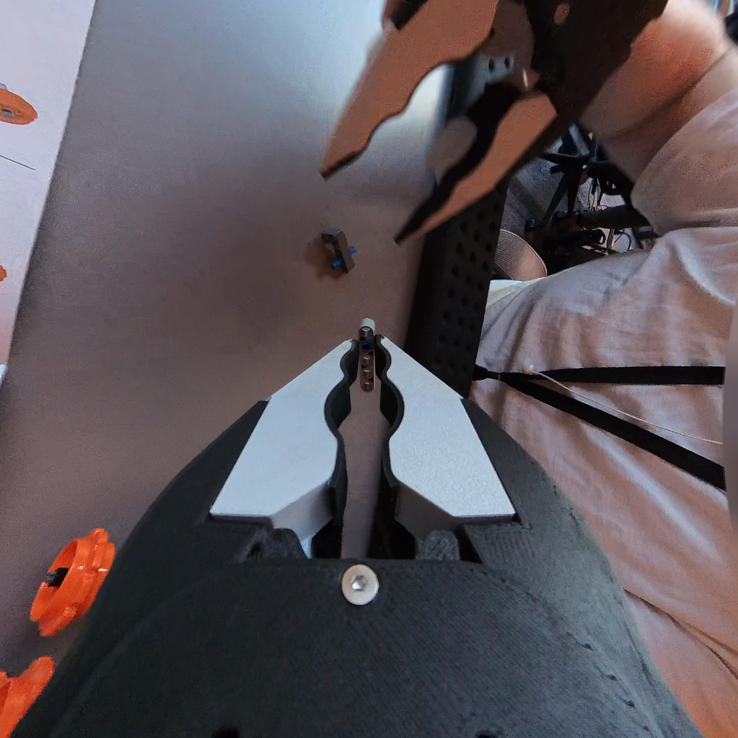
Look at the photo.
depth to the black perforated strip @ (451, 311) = 29.4 centimetres
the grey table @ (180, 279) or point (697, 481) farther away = Point (697, 481)
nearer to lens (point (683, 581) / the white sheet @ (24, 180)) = The white sheet @ (24, 180)
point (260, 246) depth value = 19.6 centimetres
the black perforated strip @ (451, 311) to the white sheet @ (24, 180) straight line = 27.8 centimetres
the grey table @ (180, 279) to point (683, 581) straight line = 38.3 centimetres
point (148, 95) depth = 15.2 centimetres
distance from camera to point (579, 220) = 174.0 centimetres
